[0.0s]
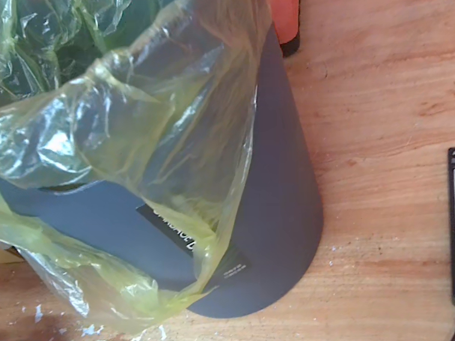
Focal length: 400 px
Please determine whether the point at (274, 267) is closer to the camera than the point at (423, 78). yes
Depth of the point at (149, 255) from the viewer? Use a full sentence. The camera is separated from the point at (149, 255) by 27.0 cm.
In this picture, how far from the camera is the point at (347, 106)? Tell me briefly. The point at (347, 106) sits 47.2 cm from the camera.
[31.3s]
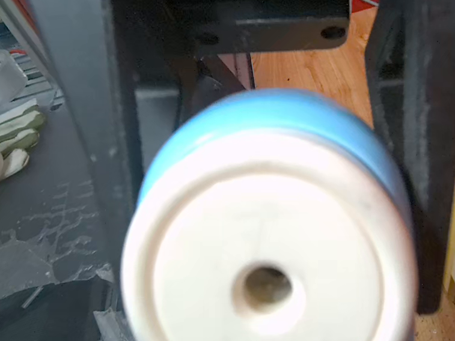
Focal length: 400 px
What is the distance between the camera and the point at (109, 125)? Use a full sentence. Looking through the camera, the point at (109, 125) is about 8.8 cm away.
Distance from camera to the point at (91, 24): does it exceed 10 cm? no
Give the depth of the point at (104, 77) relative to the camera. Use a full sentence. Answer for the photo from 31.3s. The range from the camera to the point at (104, 77) is 8.6 cm.
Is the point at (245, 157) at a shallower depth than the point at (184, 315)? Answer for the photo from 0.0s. yes
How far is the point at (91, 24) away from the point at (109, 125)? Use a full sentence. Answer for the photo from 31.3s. In the real scene, the point at (91, 24) and the point at (109, 125) are separated by 1.9 cm, point to point.
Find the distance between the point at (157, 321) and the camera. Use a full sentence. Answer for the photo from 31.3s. The distance between the lens and the point at (157, 321) is 6.8 cm.
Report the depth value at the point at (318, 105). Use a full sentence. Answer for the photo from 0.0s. Along the camera's viewing axis, the point at (318, 105) is 49.1 cm out.
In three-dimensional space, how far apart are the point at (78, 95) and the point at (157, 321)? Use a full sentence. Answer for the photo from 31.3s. A straight line from the point at (78, 95) to the point at (157, 321) would be 4.6 cm long.
